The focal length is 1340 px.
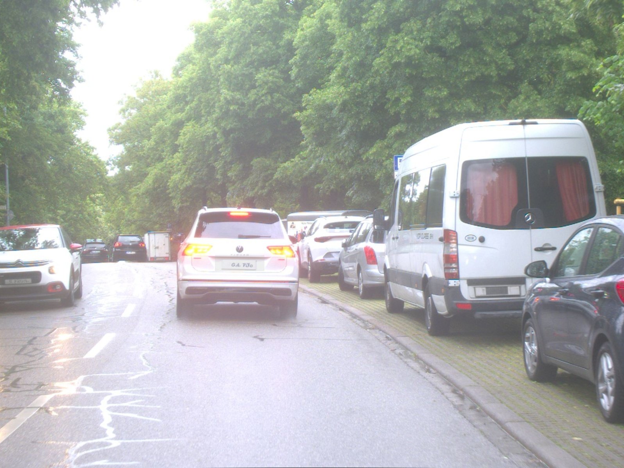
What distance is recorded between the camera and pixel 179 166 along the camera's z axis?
76.6m

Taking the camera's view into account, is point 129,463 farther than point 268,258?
No

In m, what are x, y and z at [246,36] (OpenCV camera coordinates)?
(-3.12, -9.33, 63.43)

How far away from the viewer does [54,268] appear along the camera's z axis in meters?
23.5

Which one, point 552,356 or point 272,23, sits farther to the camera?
point 272,23

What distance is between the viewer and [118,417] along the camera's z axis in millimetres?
10139

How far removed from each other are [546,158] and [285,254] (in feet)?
15.8

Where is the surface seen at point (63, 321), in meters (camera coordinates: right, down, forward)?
(-3.72, 1.30, 20.06)

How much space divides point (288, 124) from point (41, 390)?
5194 cm

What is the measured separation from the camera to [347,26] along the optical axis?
43.9 metres

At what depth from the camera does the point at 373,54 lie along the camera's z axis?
39128 millimetres

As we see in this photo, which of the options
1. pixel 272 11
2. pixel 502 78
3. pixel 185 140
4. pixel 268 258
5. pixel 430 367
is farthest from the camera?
pixel 185 140

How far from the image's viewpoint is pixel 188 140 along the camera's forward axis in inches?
2830

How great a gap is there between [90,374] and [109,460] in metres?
4.47

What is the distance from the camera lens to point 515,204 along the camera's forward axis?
1534 centimetres

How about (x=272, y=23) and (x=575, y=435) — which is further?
(x=272, y=23)

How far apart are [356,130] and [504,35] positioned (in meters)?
5.24

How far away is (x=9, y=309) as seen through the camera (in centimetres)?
2399

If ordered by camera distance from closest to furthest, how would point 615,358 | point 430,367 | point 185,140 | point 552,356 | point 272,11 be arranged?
1. point 615,358
2. point 552,356
3. point 430,367
4. point 272,11
5. point 185,140

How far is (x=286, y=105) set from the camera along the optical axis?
61891mm

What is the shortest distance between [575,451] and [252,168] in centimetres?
5649

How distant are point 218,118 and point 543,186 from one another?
5693 cm

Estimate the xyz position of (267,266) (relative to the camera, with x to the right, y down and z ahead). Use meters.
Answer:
(-0.63, 0.47, 18.94)
